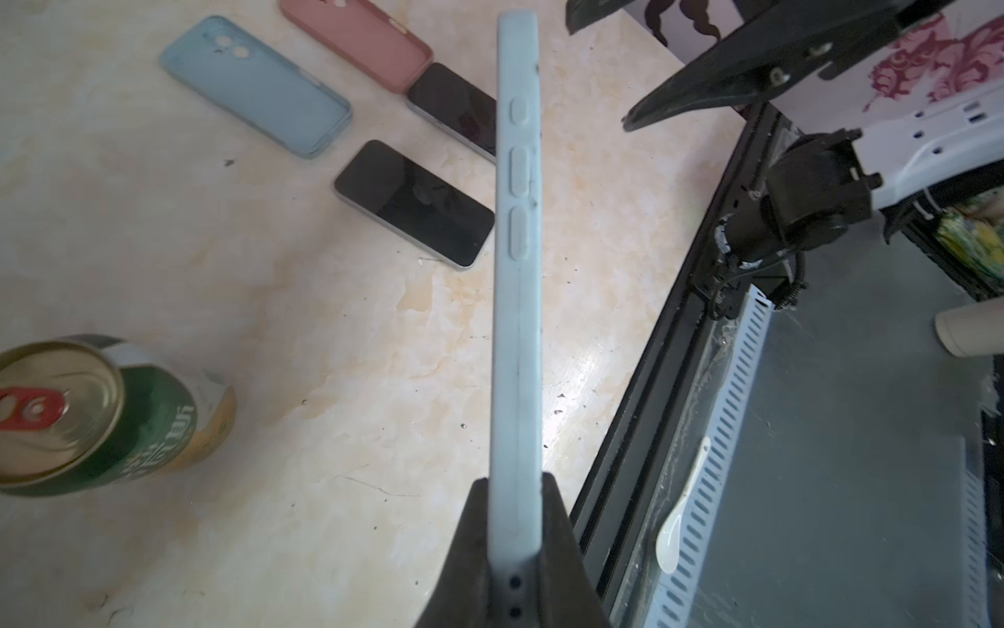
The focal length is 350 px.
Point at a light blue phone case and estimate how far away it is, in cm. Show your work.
Position in the image: (217, 57)
Edges: (182, 35), (334, 137)
Size in the image = √((334 - 182)² + (137 - 35)²) = 183 px
Actual size ≈ 16.2 cm
Distance from the camera = focal length · actual size / size in the image = 350 · 16.2 / 183 = 31.0 cm
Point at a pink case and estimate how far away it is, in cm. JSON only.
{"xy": [350, 24], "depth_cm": 38.6}
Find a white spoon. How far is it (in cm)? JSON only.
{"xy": [667, 541], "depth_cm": 30.7}
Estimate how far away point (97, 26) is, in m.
0.306
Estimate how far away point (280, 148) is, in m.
0.323
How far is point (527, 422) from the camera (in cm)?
7.0
